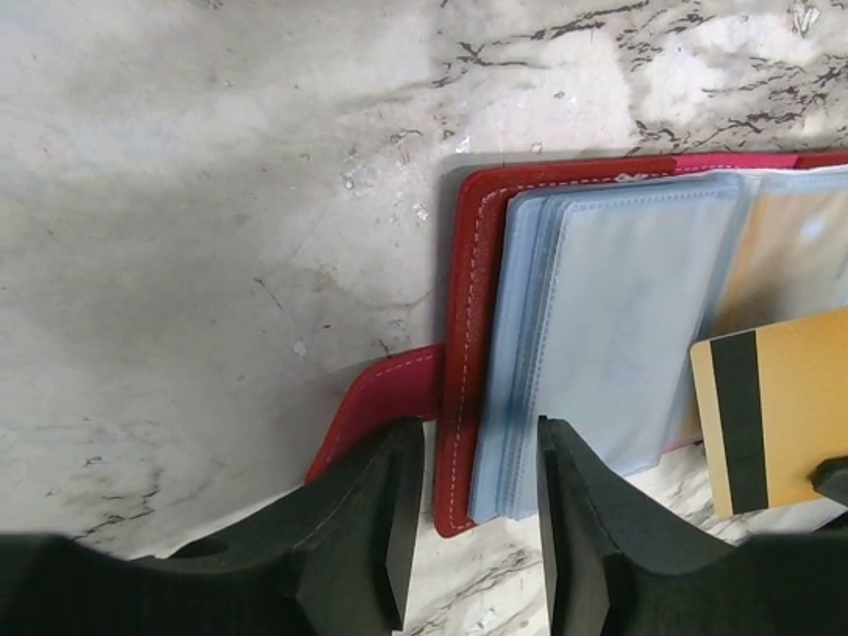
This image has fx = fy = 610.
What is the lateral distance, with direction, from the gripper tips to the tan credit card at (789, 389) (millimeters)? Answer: 93 right
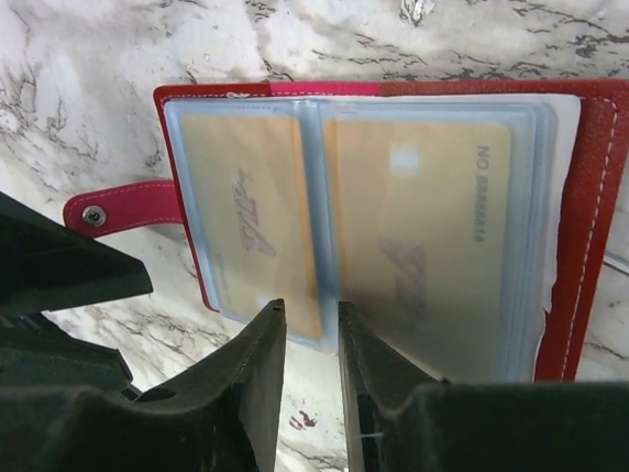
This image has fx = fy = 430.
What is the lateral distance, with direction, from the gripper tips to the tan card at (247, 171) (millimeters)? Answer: 22 left
